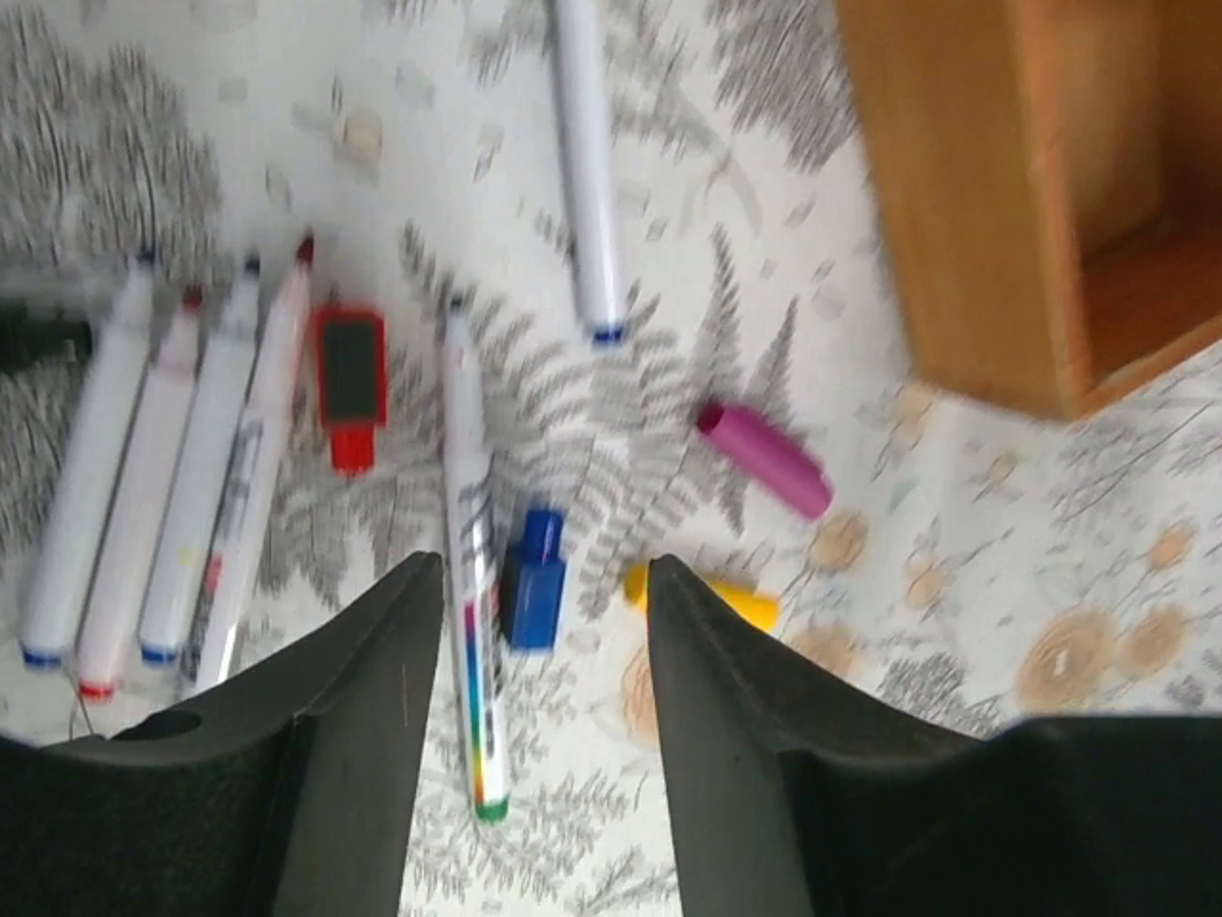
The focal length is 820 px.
Q1. Is the red cap near 350,375 neither left of the centre nor in the exact middle of the photo?
A1. no

Q2. If the magenta cap near 762,459 rolls and bumps the red cap near 350,375, does the red cap near 350,375 get pushed right or left as the camera sees it?
A2. left

